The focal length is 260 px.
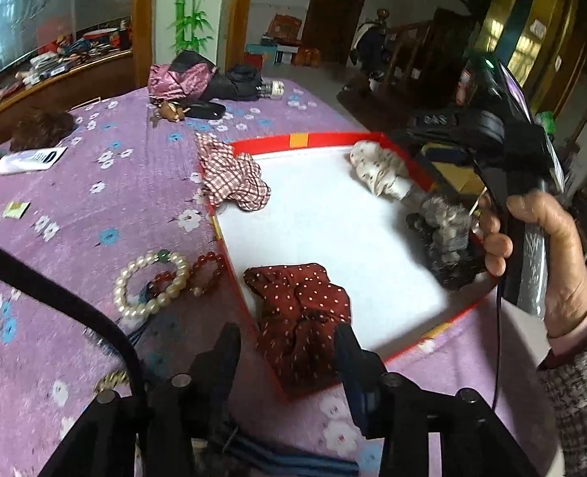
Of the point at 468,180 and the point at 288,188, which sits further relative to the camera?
the point at 468,180

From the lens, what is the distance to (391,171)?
26.9 centimetres

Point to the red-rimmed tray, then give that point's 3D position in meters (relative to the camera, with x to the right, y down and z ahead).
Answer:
[333, 140], at (0.054, -0.133, 0.336)

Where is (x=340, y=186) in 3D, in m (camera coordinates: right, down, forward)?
(0.053, -0.059, 0.295)

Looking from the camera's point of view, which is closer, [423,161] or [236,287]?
[236,287]

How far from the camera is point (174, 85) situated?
36.6 cm

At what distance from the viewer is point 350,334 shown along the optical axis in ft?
0.357

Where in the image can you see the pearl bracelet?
(151, 284)

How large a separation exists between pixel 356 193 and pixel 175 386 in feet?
0.880

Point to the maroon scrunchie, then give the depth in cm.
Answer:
(299, 305), 16.3 cm

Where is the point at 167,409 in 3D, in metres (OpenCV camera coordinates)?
(-0.036, 0.048, 0.057)

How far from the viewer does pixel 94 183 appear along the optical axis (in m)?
0.251

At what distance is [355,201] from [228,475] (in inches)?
10.92

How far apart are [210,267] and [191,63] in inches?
14.91

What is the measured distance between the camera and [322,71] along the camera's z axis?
3407 mm

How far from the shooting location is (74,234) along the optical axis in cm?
20.3

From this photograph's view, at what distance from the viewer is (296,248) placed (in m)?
0.231

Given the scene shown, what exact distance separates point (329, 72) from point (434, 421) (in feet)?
14.101

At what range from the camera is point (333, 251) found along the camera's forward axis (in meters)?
0.235

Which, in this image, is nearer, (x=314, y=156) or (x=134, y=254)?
(x=134, y=254)
